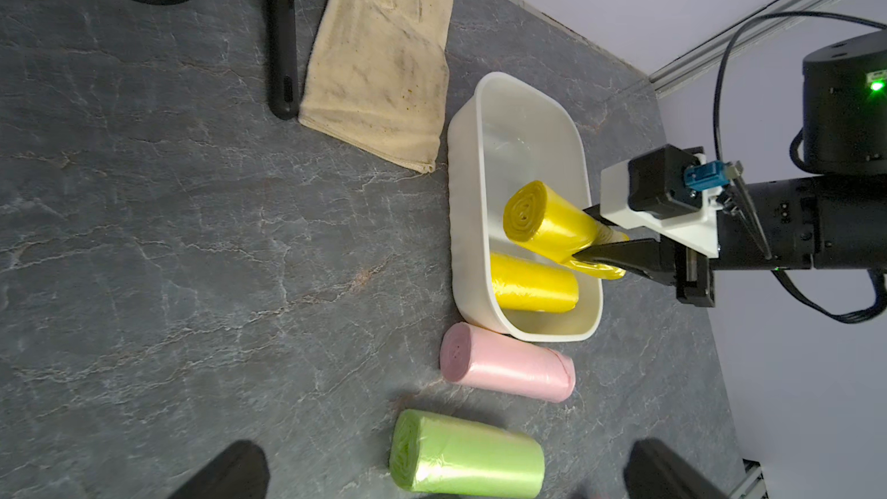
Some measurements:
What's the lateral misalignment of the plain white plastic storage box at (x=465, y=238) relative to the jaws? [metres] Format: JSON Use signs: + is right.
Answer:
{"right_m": 0.024}
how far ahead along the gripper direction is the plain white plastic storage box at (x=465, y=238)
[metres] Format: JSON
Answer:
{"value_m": 0.245}
